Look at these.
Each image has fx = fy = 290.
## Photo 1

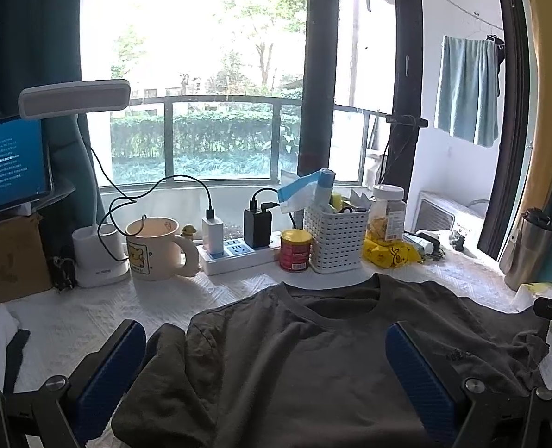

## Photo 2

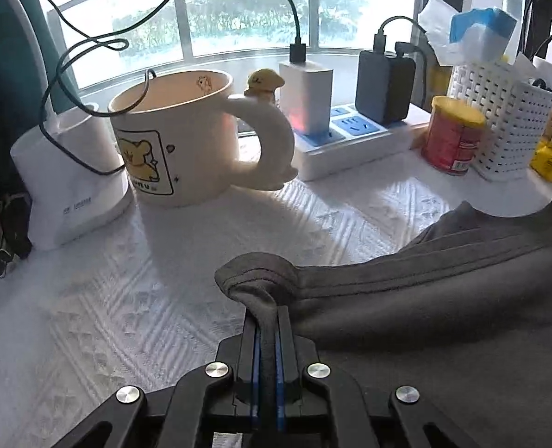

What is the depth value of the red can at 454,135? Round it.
around 0.21m
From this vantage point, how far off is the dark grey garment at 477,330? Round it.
around 0.12m
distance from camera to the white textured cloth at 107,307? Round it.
around 0.14m
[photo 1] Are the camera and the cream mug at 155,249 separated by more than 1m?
no
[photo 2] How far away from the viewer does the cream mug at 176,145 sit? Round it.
around 0.17m
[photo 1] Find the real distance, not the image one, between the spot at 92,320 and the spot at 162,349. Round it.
around 0.17m
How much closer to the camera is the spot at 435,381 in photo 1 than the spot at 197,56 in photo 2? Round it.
1.36m
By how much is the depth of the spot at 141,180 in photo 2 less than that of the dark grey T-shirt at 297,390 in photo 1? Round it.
0.07m
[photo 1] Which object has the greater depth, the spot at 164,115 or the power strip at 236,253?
the spot at 164,115
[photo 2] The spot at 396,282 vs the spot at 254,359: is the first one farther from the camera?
yes
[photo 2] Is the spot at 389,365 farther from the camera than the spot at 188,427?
yes
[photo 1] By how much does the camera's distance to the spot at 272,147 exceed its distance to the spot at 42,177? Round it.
around 1.67m
